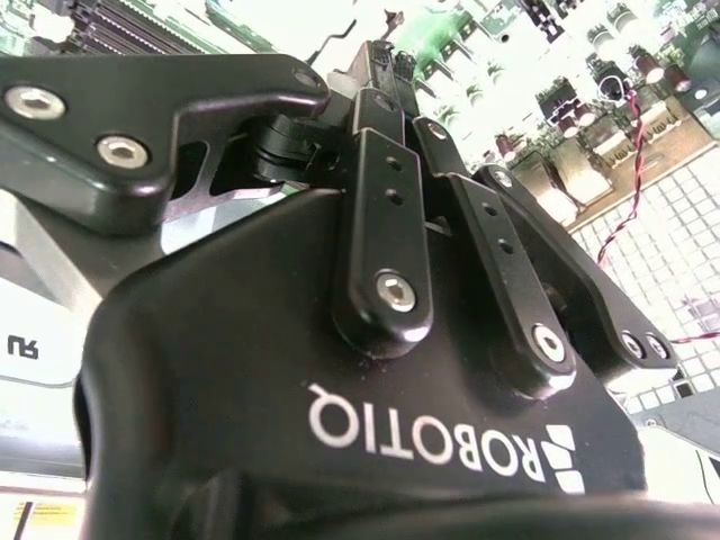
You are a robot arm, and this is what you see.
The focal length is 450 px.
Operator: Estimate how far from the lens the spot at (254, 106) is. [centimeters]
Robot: ~10.4 centimeters
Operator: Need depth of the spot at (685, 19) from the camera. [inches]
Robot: ~6.8 inches
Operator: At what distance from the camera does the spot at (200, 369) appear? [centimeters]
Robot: ~5.8 centimeters
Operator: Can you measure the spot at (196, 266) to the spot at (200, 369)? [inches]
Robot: ~0.7 inches
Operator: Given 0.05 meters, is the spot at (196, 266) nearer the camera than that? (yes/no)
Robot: no
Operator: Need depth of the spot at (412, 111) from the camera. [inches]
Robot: ~5.6 inches
